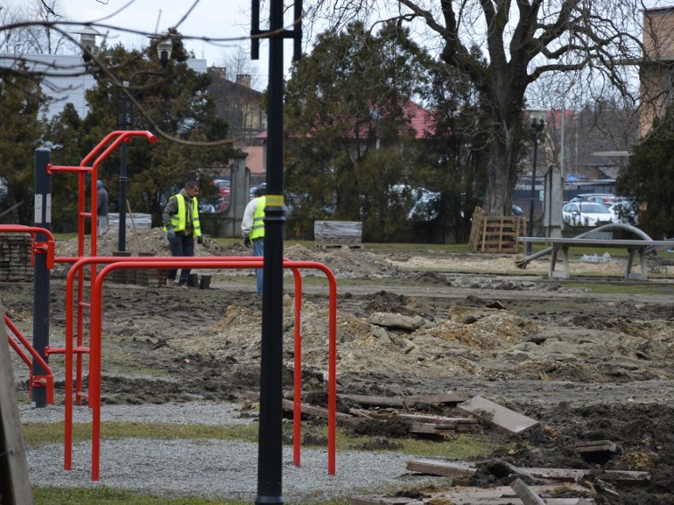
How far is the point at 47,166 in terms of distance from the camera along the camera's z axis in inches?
723

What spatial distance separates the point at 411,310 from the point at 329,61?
3814 centimetres

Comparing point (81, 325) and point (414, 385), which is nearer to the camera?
point (81, 325)

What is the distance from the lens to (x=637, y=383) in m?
23.5

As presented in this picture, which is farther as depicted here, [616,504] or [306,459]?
[306,459]

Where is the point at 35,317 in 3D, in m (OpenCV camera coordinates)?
(-2.61, 0.56, 18.26)

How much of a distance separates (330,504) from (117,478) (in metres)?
1.68

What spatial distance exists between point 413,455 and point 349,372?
8.49 metres

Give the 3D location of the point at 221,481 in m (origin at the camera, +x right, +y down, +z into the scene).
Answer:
(-0.71, 1.41, 13.01)

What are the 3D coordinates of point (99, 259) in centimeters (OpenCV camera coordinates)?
(-157, 5, 1394)

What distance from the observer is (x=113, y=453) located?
47.3ft

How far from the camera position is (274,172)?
993 centimetres

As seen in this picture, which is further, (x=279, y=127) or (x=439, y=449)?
(x=439, y=449)

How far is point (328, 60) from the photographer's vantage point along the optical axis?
236 feet

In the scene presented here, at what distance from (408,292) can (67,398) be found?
3094 centimetres

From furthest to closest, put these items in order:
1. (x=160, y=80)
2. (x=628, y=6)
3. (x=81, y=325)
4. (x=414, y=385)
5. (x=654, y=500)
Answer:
(x=628, y=6)
(x=414, y=385)
(x=81, y=325)
(x=654, y=500)
(x=160, y=80)

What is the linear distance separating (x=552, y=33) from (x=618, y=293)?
1291 centimetres

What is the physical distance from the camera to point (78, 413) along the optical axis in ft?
58.5

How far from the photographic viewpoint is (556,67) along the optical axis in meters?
67.0

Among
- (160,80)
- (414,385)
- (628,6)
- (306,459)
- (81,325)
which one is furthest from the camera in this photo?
(628,6)

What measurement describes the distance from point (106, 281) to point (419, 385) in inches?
951

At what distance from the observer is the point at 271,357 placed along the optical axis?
10.2m

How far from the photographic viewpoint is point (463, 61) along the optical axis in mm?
77143
